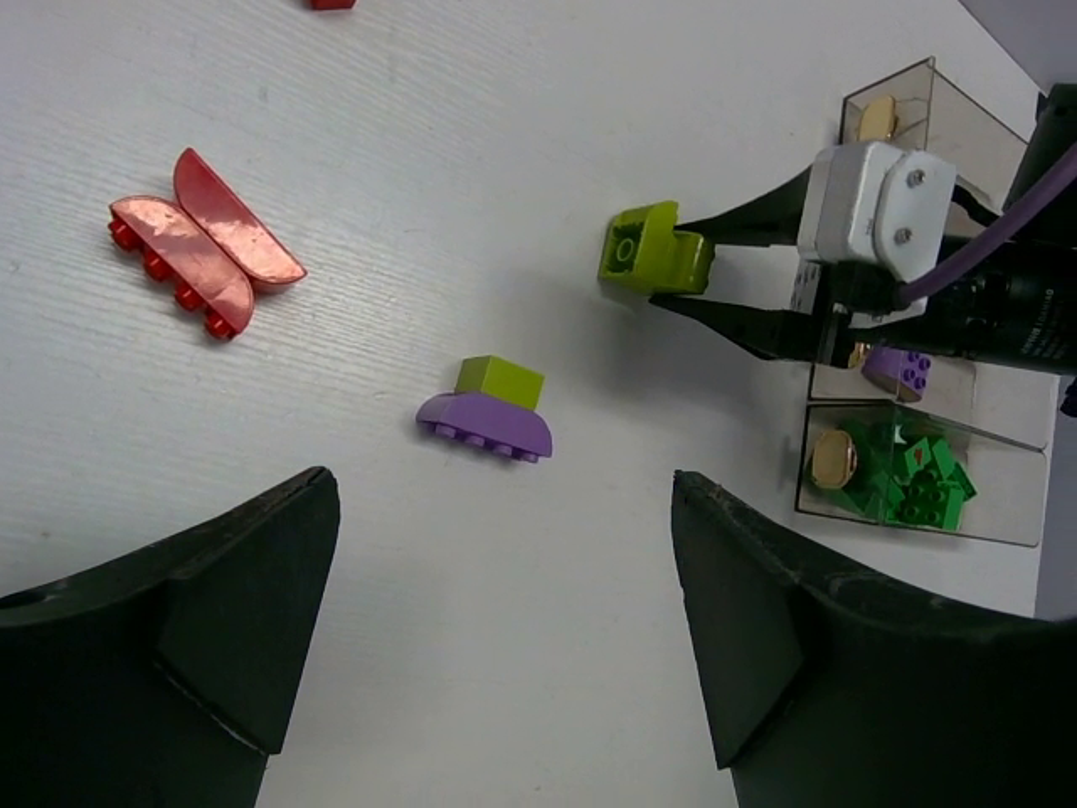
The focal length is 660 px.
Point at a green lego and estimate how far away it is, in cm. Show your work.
Position in the image: (648, 256)
Edge pixels: (608, 235), (713, 261)
Apparent size = √((713 - 608)² + (261 - 235)²) = 108 px
Physical size ≈ 6.2 cm
Distance = focal length · physical size / apparent size = 660 · 6.2 / 108 = 37.9 cm
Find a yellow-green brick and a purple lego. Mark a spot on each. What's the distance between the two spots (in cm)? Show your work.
Yellow-green brick: at (495, 377), depth ≈ 31.8 cm
Purple lego: at (477, 419), depth ≈ 31.3 cm
Difference in the image plane ≈ 2.2 cm
Depth difference = 31.8 - 31.3 = 0.5 cm
Total distance = √(difference in the image plane² + depth difference²) = √(2.2² + 0.5²) = 2.3 cm
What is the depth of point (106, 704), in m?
0.07
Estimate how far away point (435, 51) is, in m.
0.34
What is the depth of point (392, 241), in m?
0.33
